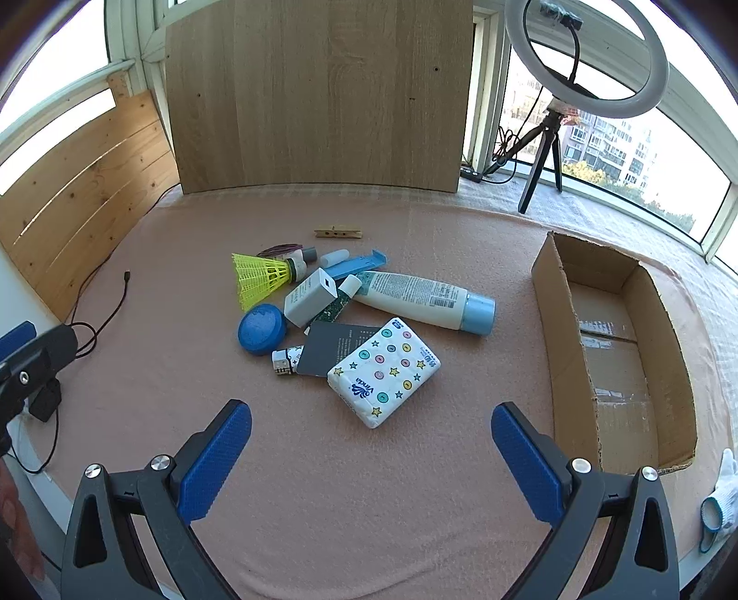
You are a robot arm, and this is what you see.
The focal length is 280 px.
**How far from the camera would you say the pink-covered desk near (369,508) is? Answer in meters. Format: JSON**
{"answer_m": 0.163}

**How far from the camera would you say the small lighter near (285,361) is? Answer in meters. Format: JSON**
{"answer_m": 0.220}

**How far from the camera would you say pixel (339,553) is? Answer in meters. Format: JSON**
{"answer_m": 0.143}

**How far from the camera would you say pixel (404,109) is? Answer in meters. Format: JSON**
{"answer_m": 0.316}

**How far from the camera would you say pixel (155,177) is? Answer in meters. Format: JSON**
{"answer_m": 0.445}

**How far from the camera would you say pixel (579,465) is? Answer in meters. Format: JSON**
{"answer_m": 0.057}

